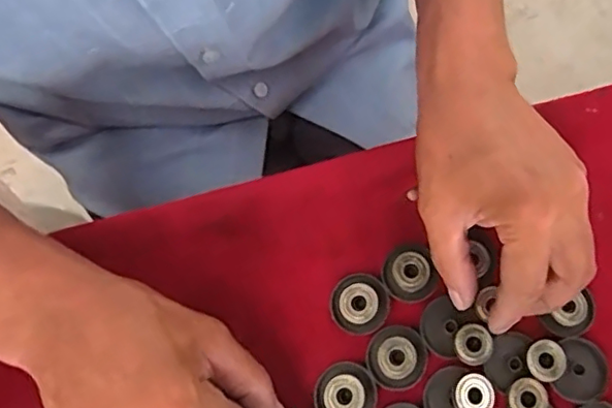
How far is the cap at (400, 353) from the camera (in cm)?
32.3
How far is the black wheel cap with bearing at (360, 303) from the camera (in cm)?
33.2
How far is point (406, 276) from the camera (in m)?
0.331
